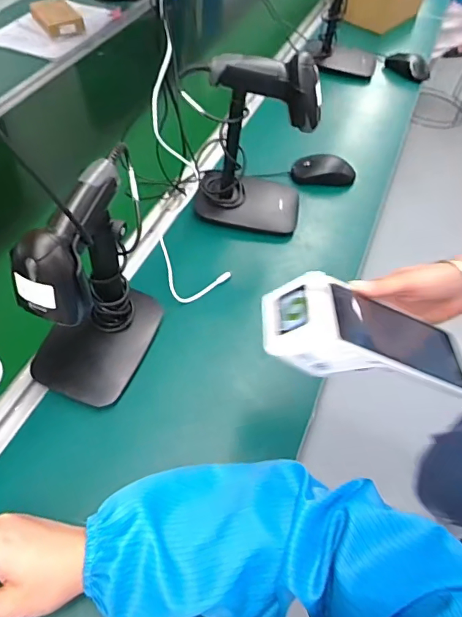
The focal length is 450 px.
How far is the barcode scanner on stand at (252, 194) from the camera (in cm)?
64.5
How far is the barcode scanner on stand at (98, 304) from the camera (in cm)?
48.0
